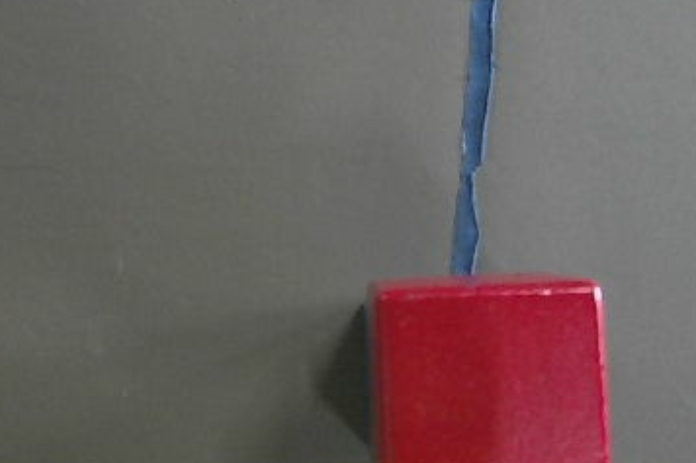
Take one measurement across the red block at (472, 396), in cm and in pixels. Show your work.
Real size ≈ 5.2 cm
Endpoints: (374, 399), (607, 392)
Size in the image = √((607 − 374)² + (399 − 392)²) = 233 px
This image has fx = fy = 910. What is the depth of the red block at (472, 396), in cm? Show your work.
Distance = focal length × real size ÷ size in the image = 910 × 5.2 ÷ 233 = 20.3 cm
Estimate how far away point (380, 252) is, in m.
0.292
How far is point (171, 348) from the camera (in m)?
0.288
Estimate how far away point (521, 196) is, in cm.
29.5
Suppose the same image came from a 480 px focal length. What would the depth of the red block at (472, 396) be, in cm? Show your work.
Distance = focal length × real size ÷ size in the image = 480 × 5.2 ÷ 233 = 10.7 cm
